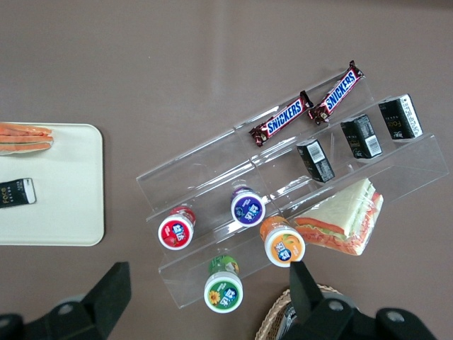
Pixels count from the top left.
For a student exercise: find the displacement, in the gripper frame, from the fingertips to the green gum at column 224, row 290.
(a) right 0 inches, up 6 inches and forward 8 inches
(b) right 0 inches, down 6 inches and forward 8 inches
(b) right 0 inches, down 6 inches and forward 8 inches
